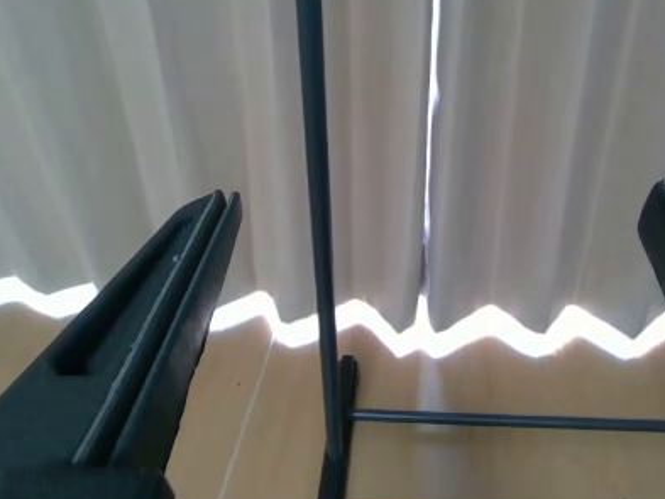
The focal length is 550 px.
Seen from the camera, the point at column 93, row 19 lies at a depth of 85.1 centimetres.
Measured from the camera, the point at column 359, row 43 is 79.6 centimetres away.
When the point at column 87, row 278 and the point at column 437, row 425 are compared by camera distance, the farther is the point at column 87, row 278.
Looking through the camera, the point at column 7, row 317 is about 117.1 centimetres away.
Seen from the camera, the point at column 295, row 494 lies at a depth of 81.8 centimetres.
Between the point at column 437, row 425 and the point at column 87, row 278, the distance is 75.4 centimetres.
